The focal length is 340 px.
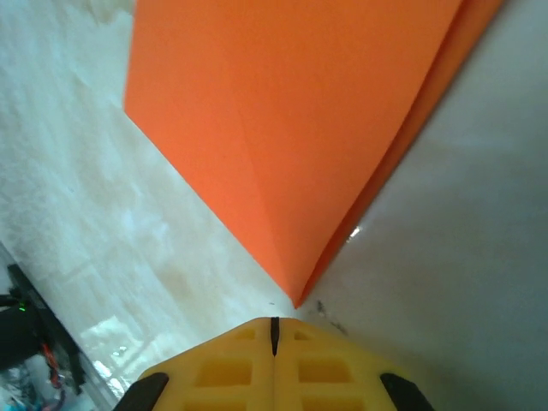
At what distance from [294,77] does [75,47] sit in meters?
0.121

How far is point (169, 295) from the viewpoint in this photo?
152mm

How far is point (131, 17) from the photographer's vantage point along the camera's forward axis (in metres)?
0.112

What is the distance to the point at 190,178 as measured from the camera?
0.114 meters

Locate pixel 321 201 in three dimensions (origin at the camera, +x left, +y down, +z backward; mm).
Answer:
(-11, -2, -80)

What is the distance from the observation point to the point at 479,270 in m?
0.062

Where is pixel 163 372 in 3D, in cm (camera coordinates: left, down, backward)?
(2.1, 3.1, -6.4)

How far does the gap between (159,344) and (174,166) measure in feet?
0.353

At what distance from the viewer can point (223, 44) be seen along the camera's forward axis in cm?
8.7

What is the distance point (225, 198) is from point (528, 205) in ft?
0.247

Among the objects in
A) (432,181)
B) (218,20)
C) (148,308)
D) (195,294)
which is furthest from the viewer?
(148,308)

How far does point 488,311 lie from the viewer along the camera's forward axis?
63 millimetres

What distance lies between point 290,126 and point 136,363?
0.656ft

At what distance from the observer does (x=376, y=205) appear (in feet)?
0.237

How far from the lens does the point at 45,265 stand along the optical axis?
31.2 centimetres

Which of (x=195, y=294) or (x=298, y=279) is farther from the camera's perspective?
(x=195, y=294)

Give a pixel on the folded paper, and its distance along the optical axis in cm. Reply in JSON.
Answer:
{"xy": [299, 128], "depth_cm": 7.9}
